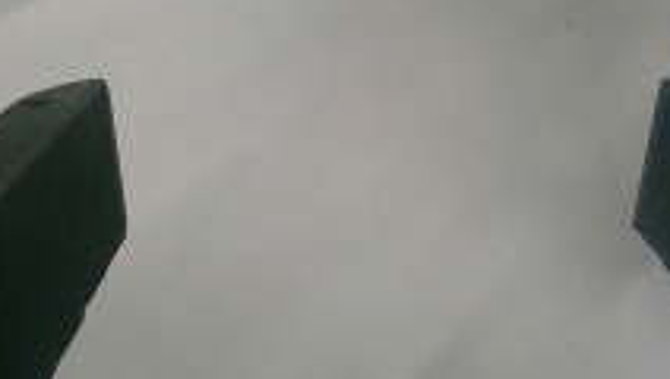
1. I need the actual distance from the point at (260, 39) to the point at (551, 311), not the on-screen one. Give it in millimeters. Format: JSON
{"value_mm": 125}
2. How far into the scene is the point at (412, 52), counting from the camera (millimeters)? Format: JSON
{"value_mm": 228}
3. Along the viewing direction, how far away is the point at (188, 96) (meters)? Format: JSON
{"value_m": 0.212}
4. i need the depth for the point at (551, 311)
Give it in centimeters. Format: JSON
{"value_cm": 17.9}
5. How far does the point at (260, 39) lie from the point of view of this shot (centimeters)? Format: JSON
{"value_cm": 22.8}
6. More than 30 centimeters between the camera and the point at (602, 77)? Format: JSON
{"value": false}
